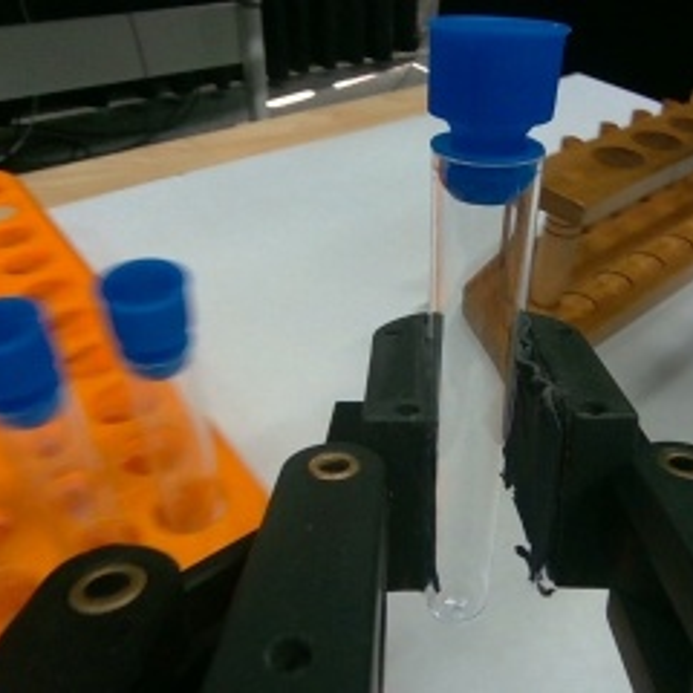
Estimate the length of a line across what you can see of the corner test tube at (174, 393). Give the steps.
Real size ≈ 1.4 cm
Opposite edges: (130, 400), (201, 389)
Size in the image = sqrt((201 - 130)^2 + (400 - 389)^2) = 72 px
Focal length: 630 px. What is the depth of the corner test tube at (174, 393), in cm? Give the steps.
Depth = focal length * real size / size in the image = 630 * 1.4 / 72 = 12.2 cm
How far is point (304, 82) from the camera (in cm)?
230.6
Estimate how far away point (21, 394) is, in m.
0.105
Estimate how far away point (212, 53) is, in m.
1.667
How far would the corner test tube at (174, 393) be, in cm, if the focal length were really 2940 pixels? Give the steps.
Depth = focal length * real size / size in the image = 2940 * 1.4 / 72 = 57.2 cm
